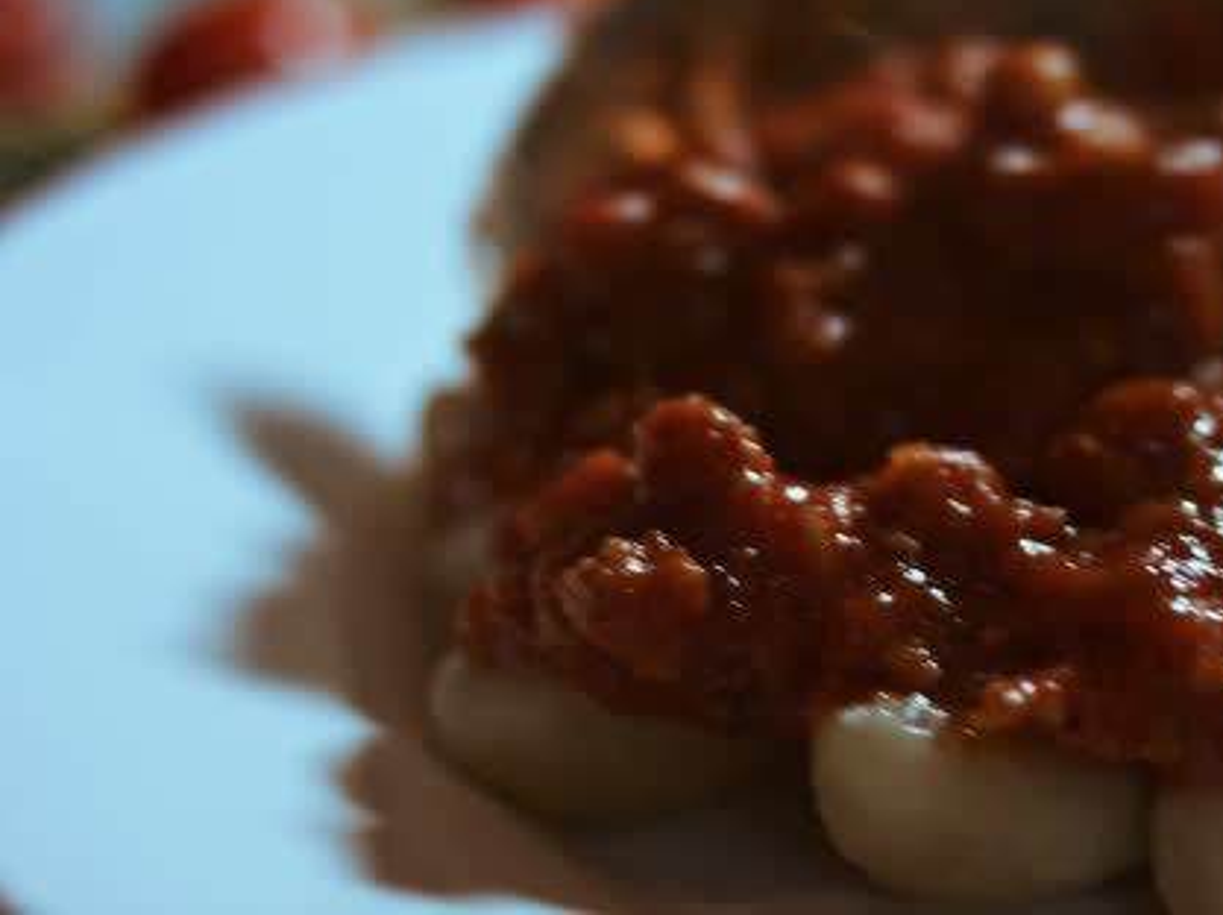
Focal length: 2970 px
How far is the white gnocchi dumpling @ 969,807 from where the picture was taken in cm?
24.4 cm
Depth estimate for the blurred tomato @ 250,39, please. (Unit: cm)
42.7 cm
